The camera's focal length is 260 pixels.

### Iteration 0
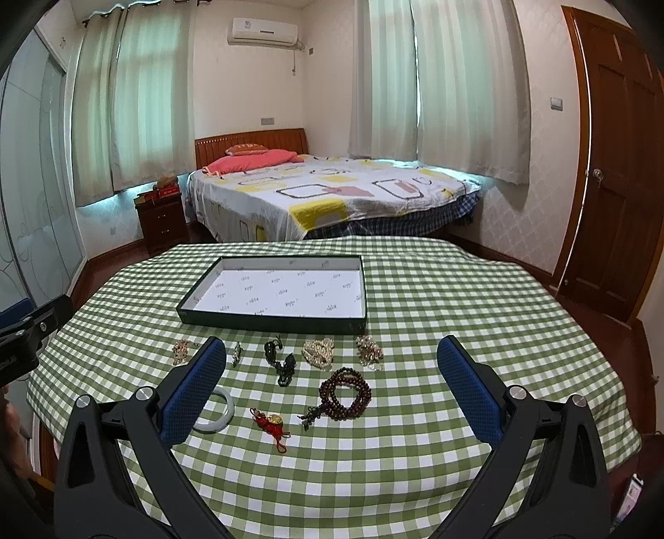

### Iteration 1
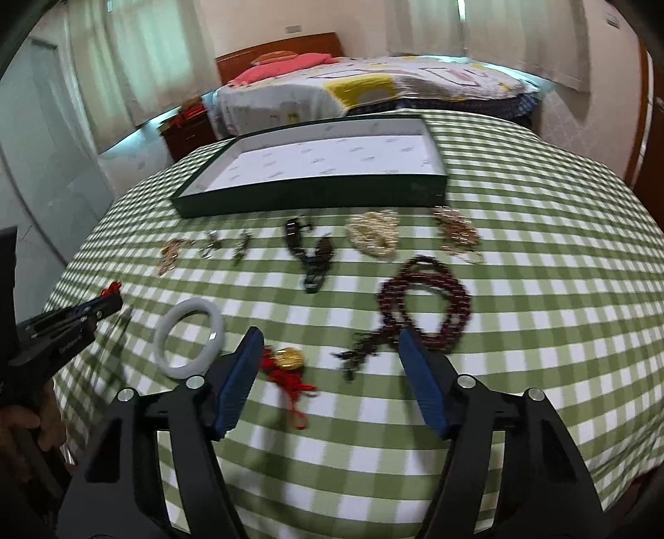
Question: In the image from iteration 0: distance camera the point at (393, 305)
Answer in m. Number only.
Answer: 0.447

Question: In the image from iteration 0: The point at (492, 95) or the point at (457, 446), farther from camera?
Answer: point at (492, 95)

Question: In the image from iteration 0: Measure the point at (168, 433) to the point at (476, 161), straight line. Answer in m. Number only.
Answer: 1.873

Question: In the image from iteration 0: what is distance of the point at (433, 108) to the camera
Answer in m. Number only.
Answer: 1.500

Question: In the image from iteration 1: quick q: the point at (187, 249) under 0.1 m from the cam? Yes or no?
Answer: No.

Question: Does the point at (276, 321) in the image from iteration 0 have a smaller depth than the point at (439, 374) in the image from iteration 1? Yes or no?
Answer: No.

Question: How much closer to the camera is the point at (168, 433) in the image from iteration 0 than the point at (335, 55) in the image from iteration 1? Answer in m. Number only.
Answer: 2.046

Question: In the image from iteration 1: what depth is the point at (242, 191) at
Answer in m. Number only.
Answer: 0.248

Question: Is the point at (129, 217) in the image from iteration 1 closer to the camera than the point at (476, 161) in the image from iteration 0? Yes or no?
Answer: Yes.

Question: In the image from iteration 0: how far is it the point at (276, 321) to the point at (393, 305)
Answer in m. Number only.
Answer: 0.207

